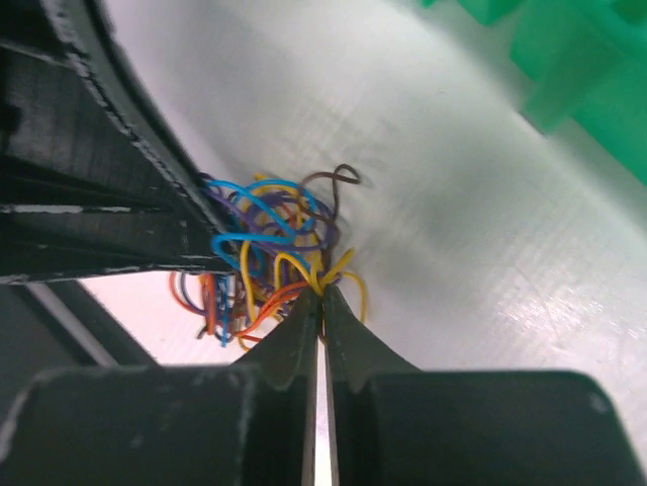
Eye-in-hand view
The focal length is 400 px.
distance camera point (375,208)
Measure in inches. 6.4 inches
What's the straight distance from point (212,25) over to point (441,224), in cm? 13.9 centimeters
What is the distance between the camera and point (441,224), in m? 0.156 meters
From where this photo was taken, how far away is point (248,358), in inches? 3.3 inches
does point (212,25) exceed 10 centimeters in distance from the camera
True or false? true
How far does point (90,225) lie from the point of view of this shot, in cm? 12.0 centimeters
